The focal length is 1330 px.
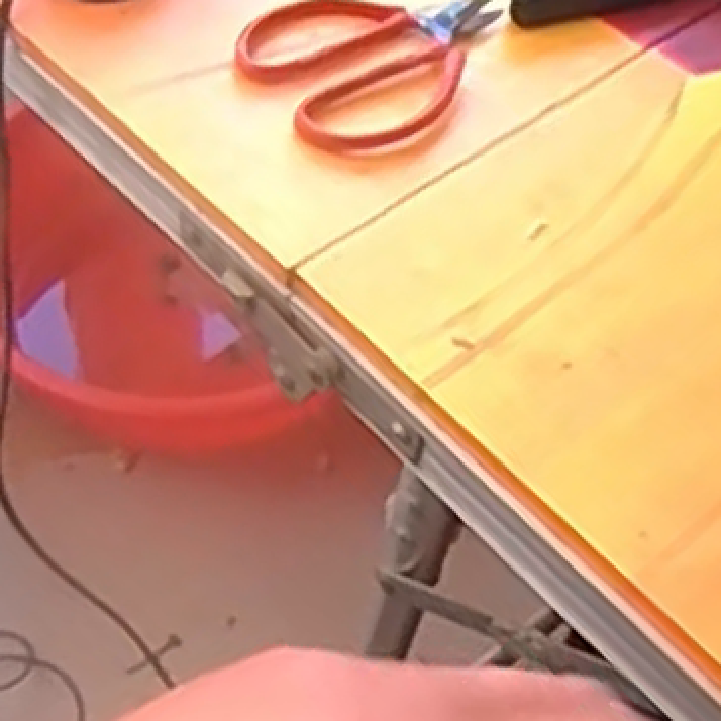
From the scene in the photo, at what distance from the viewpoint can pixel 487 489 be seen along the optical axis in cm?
43.0

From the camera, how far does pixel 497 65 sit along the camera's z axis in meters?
0.524

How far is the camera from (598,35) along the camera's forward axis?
53.5 centimetres

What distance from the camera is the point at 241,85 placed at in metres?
0.508

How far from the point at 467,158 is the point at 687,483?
145 millimetres

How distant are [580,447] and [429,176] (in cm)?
11.9

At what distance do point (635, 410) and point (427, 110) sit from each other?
0.143 metres

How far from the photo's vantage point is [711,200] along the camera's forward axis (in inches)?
19.32

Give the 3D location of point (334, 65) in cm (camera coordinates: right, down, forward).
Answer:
(-1.1, -11.2, 51.3)

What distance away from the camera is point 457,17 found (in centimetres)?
53.4

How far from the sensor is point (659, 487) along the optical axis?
421 mm

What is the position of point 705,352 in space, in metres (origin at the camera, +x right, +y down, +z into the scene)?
(0.111, -0.002, 0.450)

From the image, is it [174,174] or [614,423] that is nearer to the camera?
[614,423]

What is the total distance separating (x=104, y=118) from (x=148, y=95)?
0.020m

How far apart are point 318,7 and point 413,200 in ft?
0.342

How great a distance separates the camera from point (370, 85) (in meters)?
0.508

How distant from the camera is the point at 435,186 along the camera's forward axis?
0.483m

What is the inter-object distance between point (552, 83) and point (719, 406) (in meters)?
0.151

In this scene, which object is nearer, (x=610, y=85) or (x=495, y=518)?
(x=495, y=518)

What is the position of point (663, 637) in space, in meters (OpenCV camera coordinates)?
(0.087, 0.081, 0.400)
